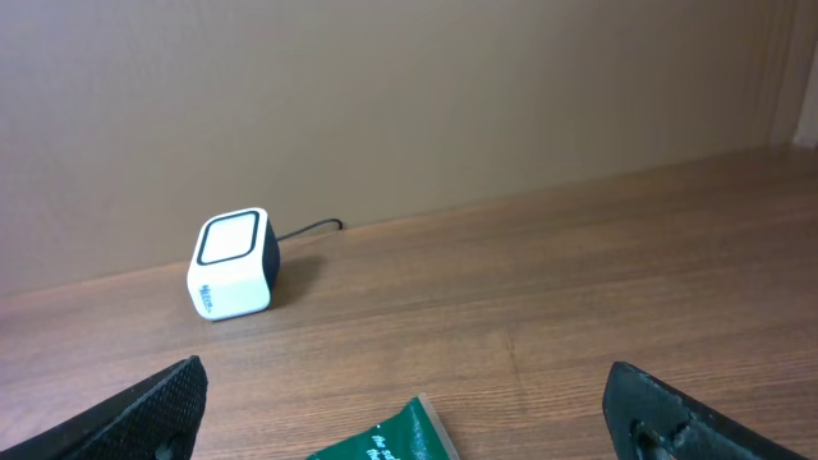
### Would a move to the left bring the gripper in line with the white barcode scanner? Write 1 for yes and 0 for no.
1

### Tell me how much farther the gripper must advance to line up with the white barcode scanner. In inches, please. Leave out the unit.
13.4

